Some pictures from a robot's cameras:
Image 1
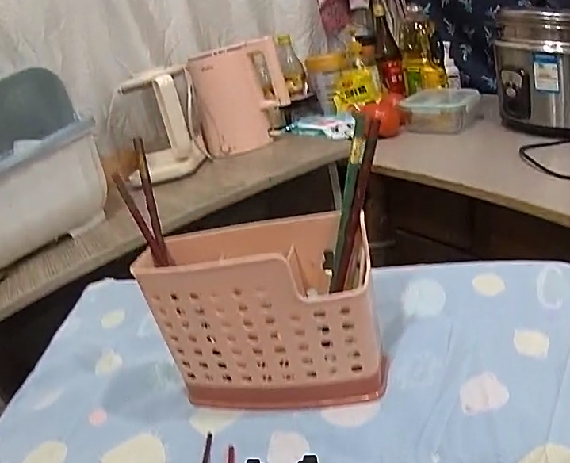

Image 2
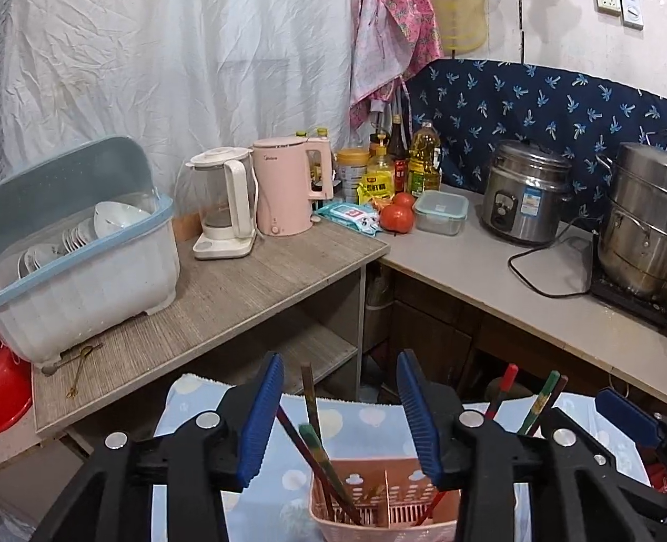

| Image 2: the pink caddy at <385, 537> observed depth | 20.4 cm. |
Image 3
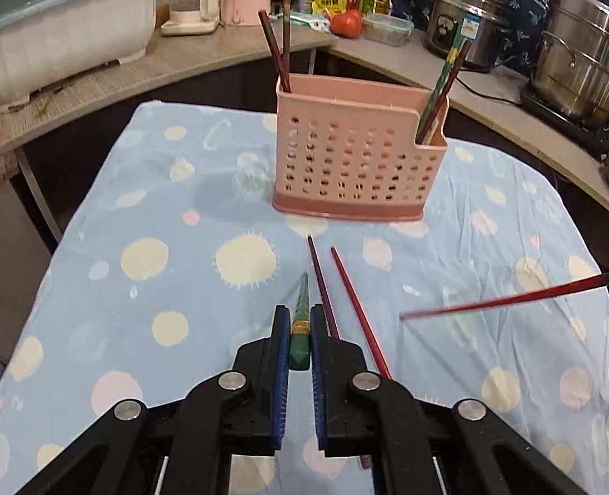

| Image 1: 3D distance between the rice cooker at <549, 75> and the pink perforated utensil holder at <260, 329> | 78.0 cm. |
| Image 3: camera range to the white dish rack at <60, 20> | 36.6 cm. |
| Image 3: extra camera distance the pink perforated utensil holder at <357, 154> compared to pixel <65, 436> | 13.9 cm. |
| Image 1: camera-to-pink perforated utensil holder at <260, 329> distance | 37.5 cm. |
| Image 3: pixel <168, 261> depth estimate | 32.7 cm. |
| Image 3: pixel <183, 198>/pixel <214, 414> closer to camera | Pixel <214, 414>. |
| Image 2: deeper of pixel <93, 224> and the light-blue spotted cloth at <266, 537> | Pixel <93, 224>. |
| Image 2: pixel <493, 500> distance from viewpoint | 4.7 cm. |
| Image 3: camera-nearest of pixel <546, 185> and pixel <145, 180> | Pixel <145, 180>. |
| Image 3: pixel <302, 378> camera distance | 27.0 cm. |
